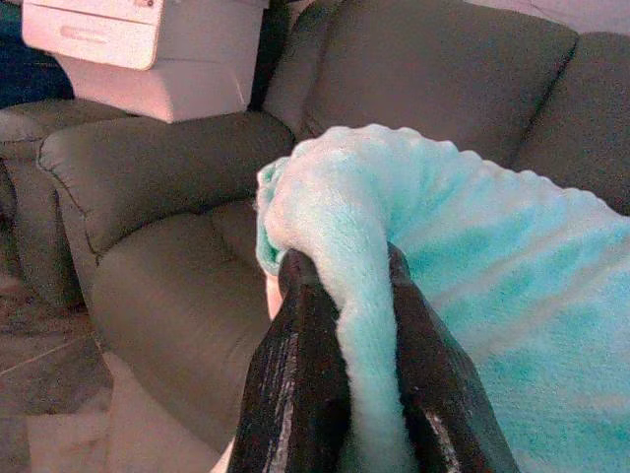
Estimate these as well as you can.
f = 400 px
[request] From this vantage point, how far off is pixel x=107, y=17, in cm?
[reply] Pixel x=107, y=17 sits about 70.4 centimetres away.
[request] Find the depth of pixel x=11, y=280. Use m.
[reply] Maybe 1.082 metres.
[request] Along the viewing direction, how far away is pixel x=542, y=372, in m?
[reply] I'd estimate 0.088 metres.
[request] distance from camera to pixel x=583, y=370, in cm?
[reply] Maybe 8.9 centimetres.
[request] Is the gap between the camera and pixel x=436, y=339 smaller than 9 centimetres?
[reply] Yes.
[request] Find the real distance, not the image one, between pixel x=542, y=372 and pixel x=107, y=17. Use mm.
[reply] 862 millimetres or so.
